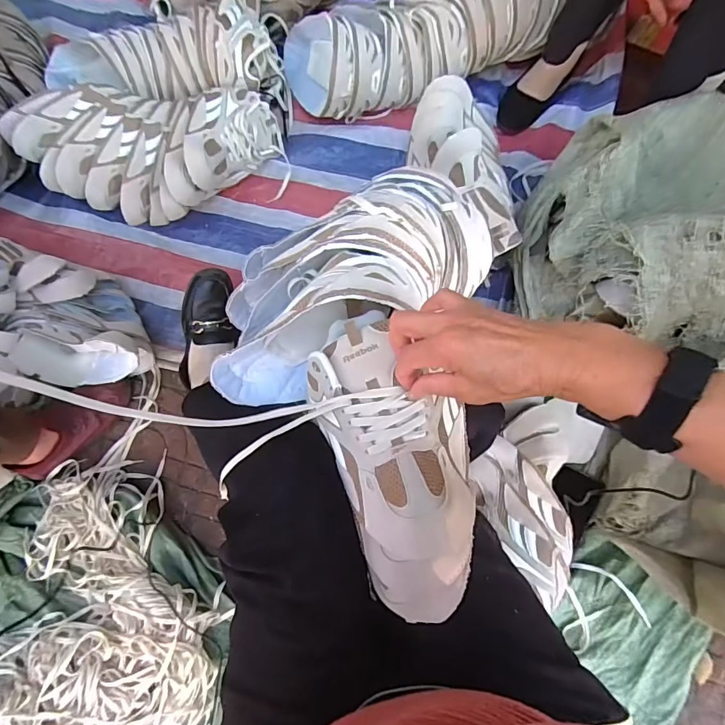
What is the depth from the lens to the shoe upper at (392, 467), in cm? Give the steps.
Edge pixels: (349, 318), (449, 616)
True size across the line of sight ~ 27.6 cm
Size in pixels = sqrt((449 - 349)**2 + (616 - 318)**2) = 314 px
Focal length ~ 440 px
Distance from the camera = focal length * true size / size in pixels = 440 * 27.6 / 314 = 38.7 cm
